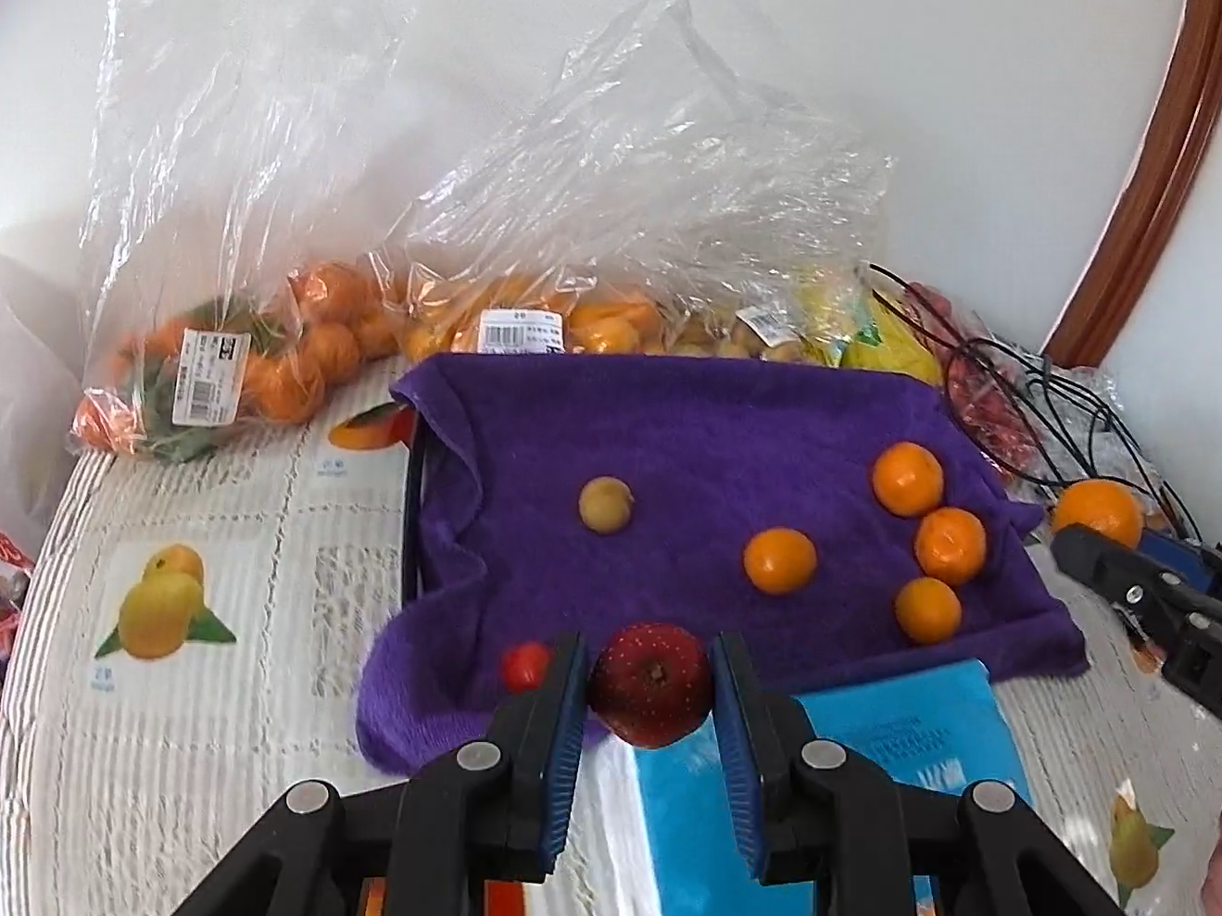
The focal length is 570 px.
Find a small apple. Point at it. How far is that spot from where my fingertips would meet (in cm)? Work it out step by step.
Where the fingertips would meet: at (648, 652), depth ≈ 13.1 cm
Small apple: at (648, 690), depth ≈ 10.5 cm
Forward = object depth - fingertip depth = 10.5 - 13.1 = -2.6 cm
Right of the fingertips ≈ 0.0 cm
Down from the fingertips ≈ 0.1 cm
Straight-line distance = √(forward² + right² + down²) = √((-2.6)² + 0.0² + 0.1²) = 2.6 cm
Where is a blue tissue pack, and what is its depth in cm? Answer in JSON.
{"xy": [937, 732], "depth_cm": 17.5}
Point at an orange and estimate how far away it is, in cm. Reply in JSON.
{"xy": [952, 539], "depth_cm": 28.0}
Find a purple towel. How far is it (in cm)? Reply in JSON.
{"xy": [726, 451], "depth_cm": 33.3}
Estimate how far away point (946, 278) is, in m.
0.484
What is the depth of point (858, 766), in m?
0.071
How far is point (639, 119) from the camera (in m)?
0.250
